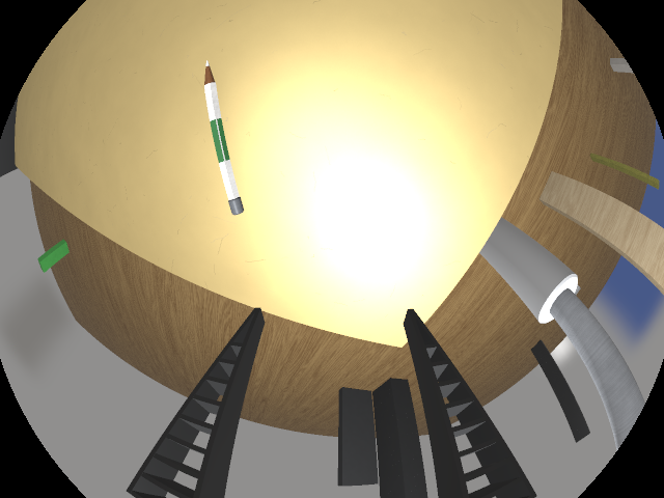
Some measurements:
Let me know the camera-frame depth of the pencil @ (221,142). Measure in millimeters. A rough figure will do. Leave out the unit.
122
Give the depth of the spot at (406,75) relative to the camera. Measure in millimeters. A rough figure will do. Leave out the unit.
105
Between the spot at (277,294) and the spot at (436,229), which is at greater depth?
spot at (277,294)
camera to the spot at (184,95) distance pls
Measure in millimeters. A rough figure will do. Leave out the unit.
109
